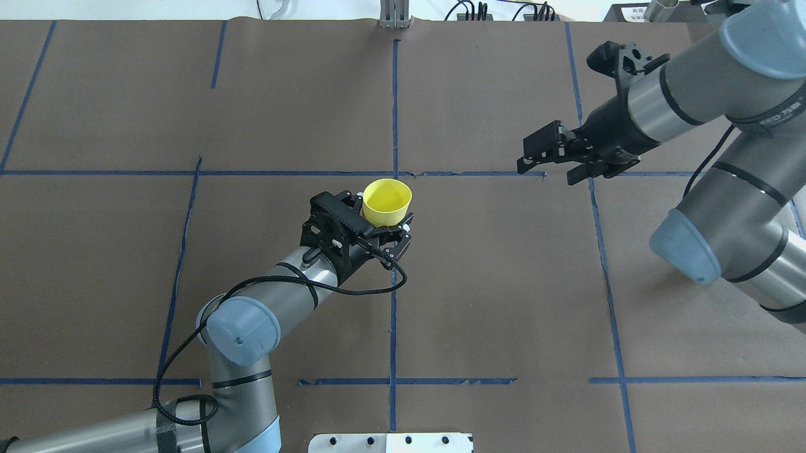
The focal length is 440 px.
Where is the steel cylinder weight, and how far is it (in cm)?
(657, 11), 107.7 cm
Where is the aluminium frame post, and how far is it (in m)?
(394, 14), 0.992 m
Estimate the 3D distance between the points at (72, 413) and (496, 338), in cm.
72.8
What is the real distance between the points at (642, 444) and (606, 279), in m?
0.279
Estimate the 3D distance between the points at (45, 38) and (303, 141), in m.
0.676
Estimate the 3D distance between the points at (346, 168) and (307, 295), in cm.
41.7
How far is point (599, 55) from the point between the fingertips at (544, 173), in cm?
17.7
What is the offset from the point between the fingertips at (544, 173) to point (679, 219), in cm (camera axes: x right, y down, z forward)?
7.9, 7.0, -18.8
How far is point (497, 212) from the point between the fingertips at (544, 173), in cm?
23.0
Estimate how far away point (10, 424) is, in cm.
72.3
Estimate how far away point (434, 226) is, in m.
0.857
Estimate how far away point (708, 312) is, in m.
0.803
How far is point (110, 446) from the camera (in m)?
0.500
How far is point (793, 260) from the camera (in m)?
0.423
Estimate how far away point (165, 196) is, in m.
0.874
